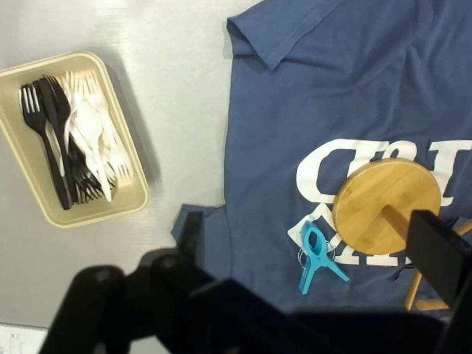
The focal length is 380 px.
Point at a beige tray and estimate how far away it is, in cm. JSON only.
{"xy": [97, 211], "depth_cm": 55.5}
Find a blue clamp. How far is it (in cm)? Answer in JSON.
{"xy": [318, 260], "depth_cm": 62.2}
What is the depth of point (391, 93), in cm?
53.9
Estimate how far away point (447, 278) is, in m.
0.130
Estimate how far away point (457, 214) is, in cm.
62.5
